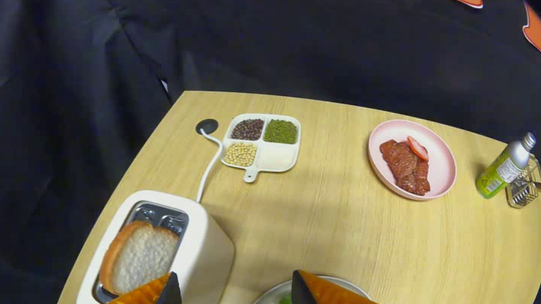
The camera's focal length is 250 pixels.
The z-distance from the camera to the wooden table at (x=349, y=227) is 0.39 meters.
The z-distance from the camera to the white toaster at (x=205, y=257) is 0.24 meters.
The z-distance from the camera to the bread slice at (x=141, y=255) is 0.19 meters.
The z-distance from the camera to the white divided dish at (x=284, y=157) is 0.49 meters.
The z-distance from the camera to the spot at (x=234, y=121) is 0.57 meters.
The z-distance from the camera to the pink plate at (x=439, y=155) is 0.47 meters.
